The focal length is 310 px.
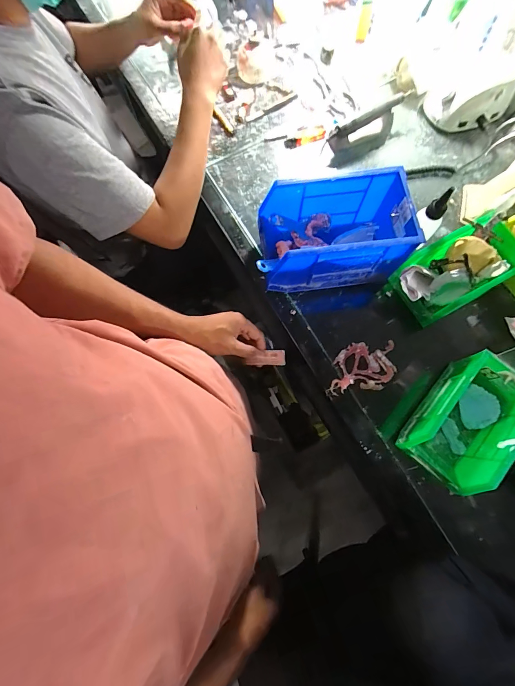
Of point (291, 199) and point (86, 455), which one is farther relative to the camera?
point (291, 199)

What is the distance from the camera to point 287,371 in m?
0.76

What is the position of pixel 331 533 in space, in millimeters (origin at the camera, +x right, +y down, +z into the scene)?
(247, 636, 1050)

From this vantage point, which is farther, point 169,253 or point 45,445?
point 169,253

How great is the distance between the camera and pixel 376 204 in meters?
0.53

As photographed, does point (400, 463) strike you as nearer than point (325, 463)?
Yes

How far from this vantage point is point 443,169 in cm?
60.0

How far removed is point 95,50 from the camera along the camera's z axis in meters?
0.65

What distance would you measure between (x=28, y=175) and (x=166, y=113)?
1.164ft

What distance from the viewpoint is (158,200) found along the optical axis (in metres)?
0.52

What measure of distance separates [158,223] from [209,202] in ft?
0.42

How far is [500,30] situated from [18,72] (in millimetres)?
815

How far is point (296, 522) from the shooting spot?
112.0 cm

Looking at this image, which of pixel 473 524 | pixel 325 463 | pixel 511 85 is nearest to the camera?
pixel 473 524

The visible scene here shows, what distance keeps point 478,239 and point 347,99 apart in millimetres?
426

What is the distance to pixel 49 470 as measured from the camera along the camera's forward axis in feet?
0.44

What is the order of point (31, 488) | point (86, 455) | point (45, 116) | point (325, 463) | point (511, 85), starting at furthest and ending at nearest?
1. point (325, 463)
2. point (511, 85)
3. point (45, 116)
4. point (86, 455)
5. point (31, 488)

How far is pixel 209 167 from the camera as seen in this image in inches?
24.18

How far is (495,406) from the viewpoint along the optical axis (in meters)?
0.46

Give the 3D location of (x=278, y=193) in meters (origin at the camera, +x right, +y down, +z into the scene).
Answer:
(0.033, -0.228, 0.481)

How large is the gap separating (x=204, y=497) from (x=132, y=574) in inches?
2.58

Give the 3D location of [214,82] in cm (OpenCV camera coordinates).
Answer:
(-7.2, -43.9, 53.0)

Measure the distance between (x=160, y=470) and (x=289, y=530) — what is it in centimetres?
110.3
